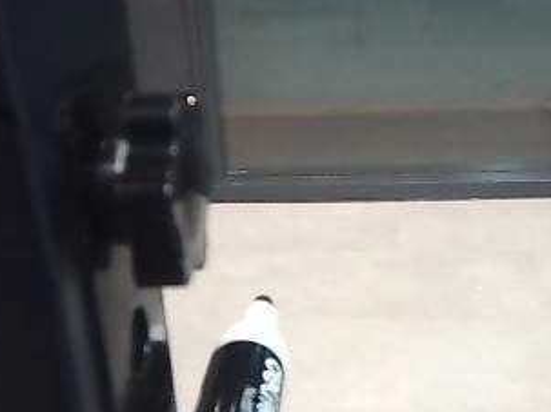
Input: Estimate depth: the point at (473, 265). Roughly is fine.
Output: 1.8 m
Input: How much distance separates the camera from the point at (522, 389)? Roughly is fine.
Output: 1.4 m
Input: What's the as-the-crow-flies distance from the point at (473, 265) to the black knob seen at (148, 184)? Roughly is fine.
Output: 1.8 m
Input: Which has the larger depth value, the black knob seen at (148, 184) or the point at (370, 131)?
Output: The point at (370, 131)
Input: Say the depth of the point at (308, 11). Roughly is fine.
Output: 2.0 m
